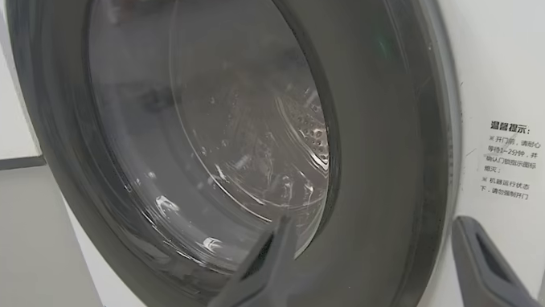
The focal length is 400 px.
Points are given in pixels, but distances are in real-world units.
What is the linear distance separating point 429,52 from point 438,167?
64 mm

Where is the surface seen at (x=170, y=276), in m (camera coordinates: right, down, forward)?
(-0.113, 0.139, 0.467)

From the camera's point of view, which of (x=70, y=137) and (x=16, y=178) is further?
(x=16, y=178)

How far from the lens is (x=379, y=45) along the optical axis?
0.220m

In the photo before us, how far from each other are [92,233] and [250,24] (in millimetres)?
334

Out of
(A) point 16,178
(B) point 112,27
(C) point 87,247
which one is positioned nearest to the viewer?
(B) point 112,27

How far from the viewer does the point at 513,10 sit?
20.0 centimetres

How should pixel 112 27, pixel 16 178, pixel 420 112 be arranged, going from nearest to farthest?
1. pixel 420 112
2. pixel 112 27
3. pixel 16 178

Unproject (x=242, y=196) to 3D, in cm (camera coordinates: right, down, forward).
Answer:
(-3.3, 4.8, 45.4)

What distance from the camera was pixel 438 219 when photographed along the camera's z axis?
224 mm

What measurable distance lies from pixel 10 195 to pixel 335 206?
1.561 metres

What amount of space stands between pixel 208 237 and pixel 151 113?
0.153 metres

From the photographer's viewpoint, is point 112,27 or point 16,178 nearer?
point 112,27

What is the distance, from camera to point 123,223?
1.623 feet

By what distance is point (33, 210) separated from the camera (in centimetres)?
141.7

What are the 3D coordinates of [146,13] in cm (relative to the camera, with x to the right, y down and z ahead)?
(-11.5, -13.1, 42.0)

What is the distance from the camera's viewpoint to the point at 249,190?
443 millimetres

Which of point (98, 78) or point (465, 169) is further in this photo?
point (98, 78)

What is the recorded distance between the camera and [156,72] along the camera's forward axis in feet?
1.514

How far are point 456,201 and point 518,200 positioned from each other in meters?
0.041

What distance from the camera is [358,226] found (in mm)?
277

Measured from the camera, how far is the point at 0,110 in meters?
1.745

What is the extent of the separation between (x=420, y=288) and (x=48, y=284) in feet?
3.288
